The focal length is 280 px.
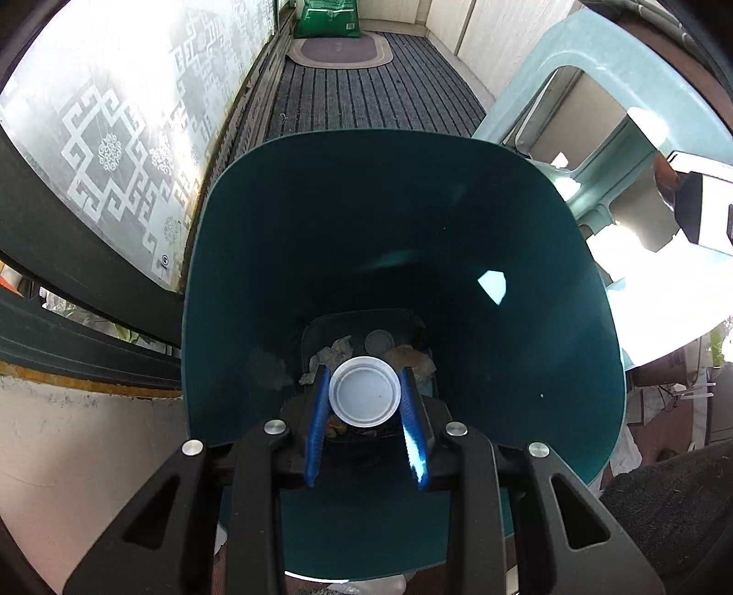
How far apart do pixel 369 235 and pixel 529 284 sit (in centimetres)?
14.2

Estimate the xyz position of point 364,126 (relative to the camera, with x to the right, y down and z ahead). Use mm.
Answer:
(2, -396, 541)

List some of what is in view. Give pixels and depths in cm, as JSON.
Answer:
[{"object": "dark green trash bin", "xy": [412, 238], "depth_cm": 25.4}, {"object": "white round lid", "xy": [364, 397], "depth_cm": 11.4}]

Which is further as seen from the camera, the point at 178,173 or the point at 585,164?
the point at 585,164

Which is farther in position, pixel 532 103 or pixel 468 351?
pixel 468 351

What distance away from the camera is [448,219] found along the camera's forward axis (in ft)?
0.749

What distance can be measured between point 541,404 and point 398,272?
20.4 cm

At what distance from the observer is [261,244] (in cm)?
17.5

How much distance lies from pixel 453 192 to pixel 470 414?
0.231 meters

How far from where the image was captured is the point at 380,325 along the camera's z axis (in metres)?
0.390

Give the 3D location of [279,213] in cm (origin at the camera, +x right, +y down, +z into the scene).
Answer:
(-5.6, -5.9, 17.3)

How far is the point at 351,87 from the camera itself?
60.0 cm

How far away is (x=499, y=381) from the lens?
0.241 m

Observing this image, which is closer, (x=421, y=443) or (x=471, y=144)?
(x=421, y=443)

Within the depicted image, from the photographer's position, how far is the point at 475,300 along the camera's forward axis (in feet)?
0.904

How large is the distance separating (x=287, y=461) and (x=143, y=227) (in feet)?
0.734

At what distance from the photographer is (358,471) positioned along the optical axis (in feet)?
1.046

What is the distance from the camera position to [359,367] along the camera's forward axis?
0.118 metres
